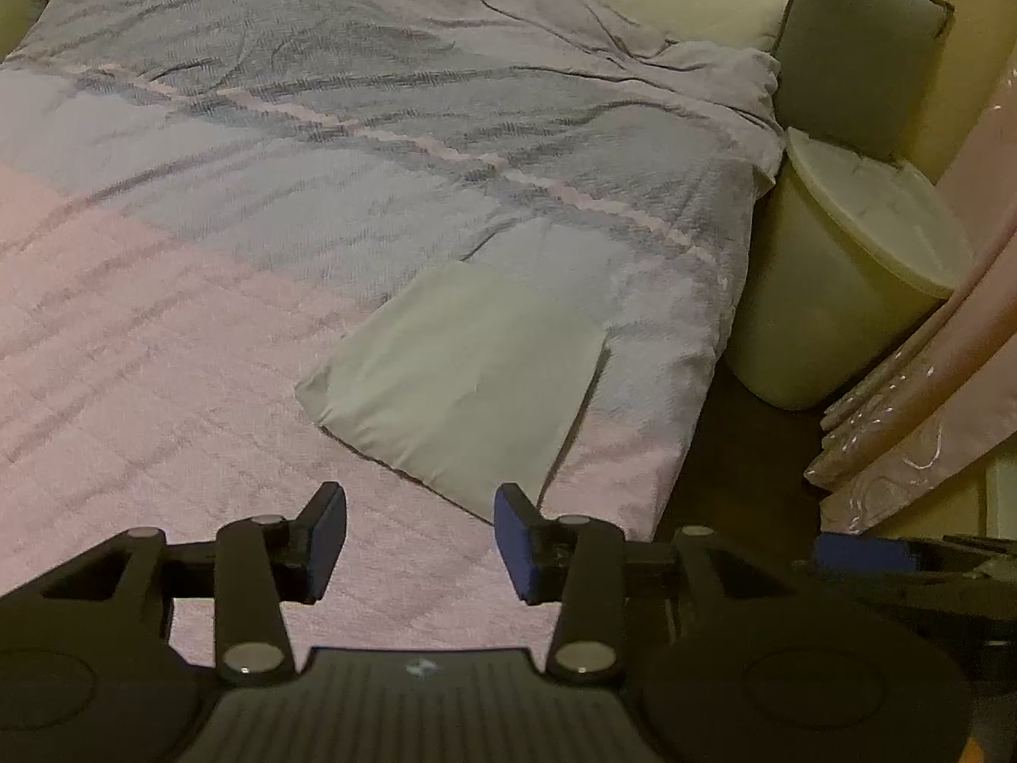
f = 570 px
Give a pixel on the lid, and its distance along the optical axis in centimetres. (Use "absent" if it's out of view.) (883, 204), 75.4 cm
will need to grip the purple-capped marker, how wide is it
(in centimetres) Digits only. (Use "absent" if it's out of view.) absent
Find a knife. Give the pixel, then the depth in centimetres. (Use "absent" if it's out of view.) absent
